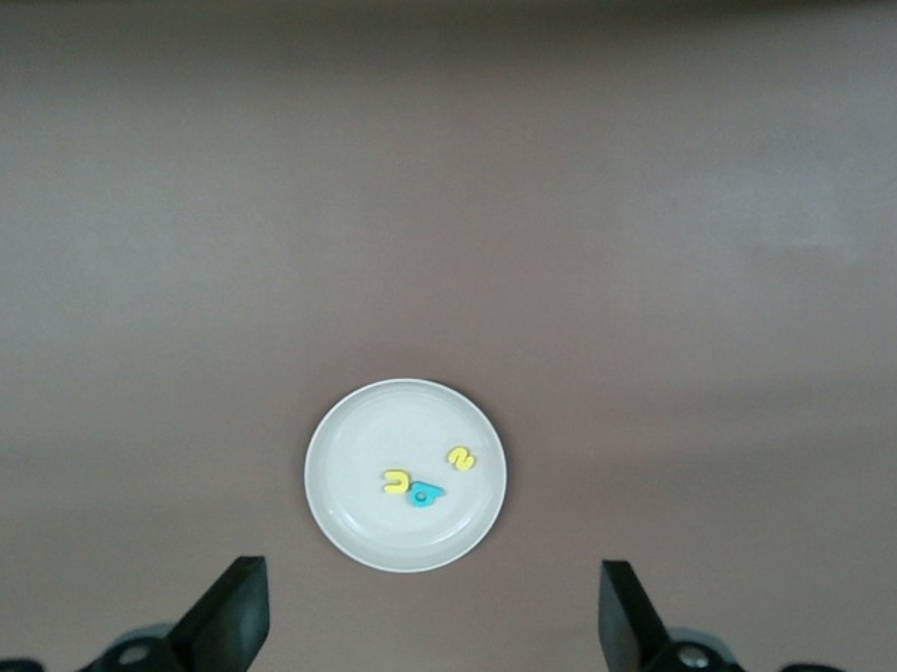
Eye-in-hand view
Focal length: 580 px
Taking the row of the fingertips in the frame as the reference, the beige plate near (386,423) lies above it.
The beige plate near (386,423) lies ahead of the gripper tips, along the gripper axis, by 0.422 m.
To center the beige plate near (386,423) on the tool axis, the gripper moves 0.078 m to the left and 0.050 m down.
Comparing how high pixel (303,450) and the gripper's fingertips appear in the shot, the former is higher.
